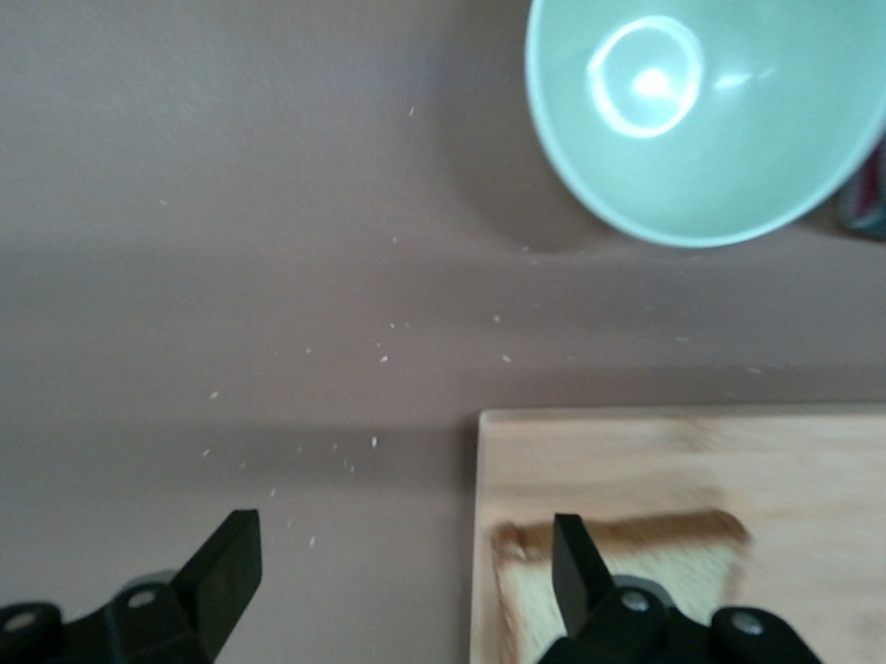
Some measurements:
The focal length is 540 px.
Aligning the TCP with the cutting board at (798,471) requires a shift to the right.
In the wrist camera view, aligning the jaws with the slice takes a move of 12 centimetres to the right and 5 centimetres down.
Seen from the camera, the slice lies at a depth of 24 centimetres.
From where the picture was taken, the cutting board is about 25 centimetres away.
